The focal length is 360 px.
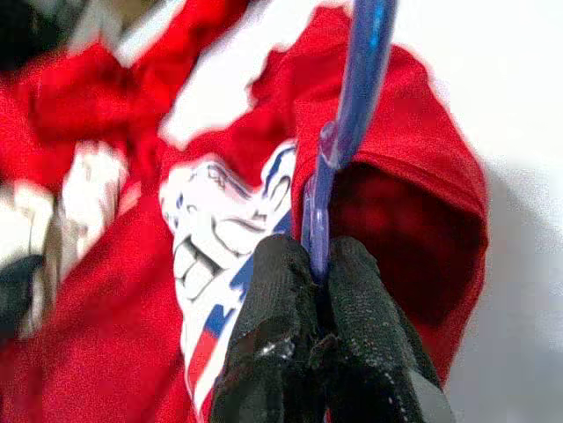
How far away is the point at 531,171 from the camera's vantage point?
16.4 centimetres

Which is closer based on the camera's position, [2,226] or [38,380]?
[38,380]

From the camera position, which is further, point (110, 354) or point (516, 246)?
point (110, 354)

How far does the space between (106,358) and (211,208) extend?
0.396 ft

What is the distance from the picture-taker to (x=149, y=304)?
0.248 m

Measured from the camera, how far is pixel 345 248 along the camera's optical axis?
3.17 inches

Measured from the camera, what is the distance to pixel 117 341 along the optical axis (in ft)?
0.773

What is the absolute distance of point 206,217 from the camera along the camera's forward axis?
212mm

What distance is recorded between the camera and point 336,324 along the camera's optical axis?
65mm

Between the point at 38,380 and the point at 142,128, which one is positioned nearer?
the point at 38,380

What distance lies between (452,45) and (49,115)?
392mm

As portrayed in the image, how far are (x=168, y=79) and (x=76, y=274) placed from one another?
10.12 inches

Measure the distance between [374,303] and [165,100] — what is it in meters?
0.415

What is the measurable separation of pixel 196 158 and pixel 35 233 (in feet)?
0.531

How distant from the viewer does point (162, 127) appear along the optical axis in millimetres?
407

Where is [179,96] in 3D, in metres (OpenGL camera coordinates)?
(-0.120, 0.133, -0.418)

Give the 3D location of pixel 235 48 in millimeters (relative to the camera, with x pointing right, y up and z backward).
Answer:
(-51, 175, -387)

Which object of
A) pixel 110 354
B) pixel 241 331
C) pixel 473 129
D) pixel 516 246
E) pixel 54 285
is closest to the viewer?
pixel 241 331

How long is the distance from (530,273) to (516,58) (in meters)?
0.118

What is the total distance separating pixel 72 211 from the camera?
324 mm

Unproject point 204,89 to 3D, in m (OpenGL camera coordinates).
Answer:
(-0.085, 0.131, -0.389)

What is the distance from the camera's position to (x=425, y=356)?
0.061 metres

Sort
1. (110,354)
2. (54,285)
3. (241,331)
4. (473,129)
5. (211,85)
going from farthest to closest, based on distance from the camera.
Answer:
(211,85)
(54,285)
(110,354)
(473,129)
(241,331)
